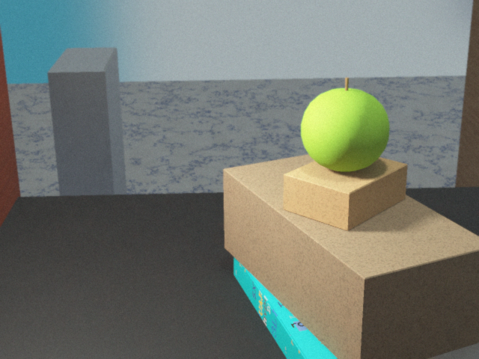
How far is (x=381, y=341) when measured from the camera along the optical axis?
1.845 feet

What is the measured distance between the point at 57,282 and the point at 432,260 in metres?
0.37

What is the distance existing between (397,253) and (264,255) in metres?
0.14

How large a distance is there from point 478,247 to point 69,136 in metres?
1.33

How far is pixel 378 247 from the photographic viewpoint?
580 mm

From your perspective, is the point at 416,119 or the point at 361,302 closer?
the point at 361,302

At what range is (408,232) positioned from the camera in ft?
1.98

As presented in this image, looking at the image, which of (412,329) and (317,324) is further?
(317,324)

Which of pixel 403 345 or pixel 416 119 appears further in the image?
pixel 416 119

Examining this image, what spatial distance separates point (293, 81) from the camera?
4.62 m

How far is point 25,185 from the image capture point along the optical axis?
10.324ft

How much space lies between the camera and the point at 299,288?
62.9cm

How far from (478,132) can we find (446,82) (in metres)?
2.01

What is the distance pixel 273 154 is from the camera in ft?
11.33

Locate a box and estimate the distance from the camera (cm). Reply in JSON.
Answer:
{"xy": [344, 192], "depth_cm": 59.7}

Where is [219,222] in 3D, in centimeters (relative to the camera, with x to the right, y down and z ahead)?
(-2.2, 4.8, 88.2)

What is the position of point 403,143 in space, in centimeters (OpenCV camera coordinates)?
(73.7, -15.9, 356.7)

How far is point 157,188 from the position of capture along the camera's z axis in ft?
10.16
